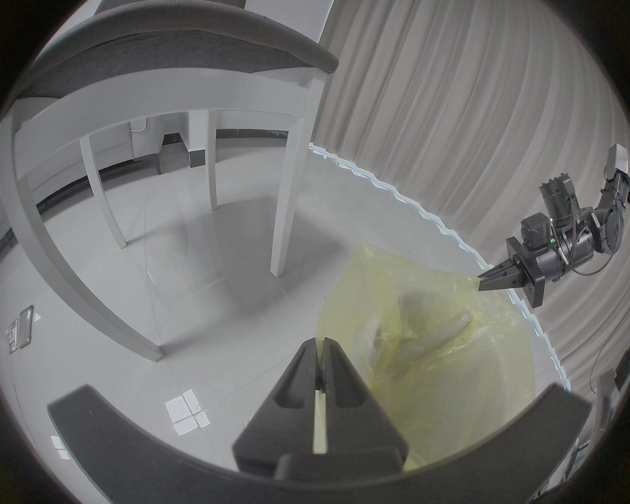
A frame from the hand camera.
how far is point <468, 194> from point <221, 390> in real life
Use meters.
1.480 m
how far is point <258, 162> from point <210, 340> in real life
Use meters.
1.050 m
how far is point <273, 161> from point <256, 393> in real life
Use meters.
1.211 m
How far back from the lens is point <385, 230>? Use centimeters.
76.1 cm
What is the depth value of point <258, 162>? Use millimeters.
986 mm
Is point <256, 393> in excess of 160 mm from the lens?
yes
